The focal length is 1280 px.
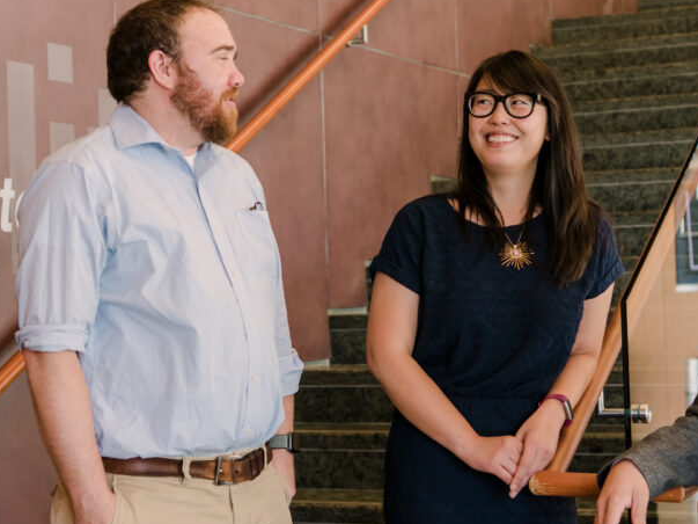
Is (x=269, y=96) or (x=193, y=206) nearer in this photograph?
(x=193, y=206)

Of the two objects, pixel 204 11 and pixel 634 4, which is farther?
pixel 634 4

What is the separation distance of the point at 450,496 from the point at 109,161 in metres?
0.87

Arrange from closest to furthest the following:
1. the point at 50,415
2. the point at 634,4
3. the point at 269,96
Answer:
the point at 50,415 → the point at 269,96 → the point at 634,4

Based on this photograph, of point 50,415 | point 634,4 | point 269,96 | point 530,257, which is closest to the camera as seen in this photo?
point 50,415

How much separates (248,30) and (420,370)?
2.64m

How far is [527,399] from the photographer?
239cm

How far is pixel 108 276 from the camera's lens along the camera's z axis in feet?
7.20

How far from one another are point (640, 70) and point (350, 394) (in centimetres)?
270

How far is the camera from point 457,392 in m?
2.40

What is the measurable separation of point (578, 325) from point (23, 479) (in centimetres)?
183

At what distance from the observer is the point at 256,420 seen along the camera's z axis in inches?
91.0

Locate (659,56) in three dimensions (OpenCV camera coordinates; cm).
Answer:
(163, -108, 664)

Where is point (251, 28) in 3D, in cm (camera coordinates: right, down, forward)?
(-36, -87, 476)

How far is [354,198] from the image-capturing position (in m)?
5.42

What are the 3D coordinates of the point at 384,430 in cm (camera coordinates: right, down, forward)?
(12, 58, 443)

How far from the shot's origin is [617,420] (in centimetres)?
283

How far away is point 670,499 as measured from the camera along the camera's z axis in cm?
208

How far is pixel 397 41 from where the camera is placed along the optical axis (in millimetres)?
5794

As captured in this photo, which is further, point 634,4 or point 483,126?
point 634,4

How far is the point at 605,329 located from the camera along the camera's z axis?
266 centimetres

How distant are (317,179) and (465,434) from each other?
2943 mm

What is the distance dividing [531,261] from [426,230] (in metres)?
0.21
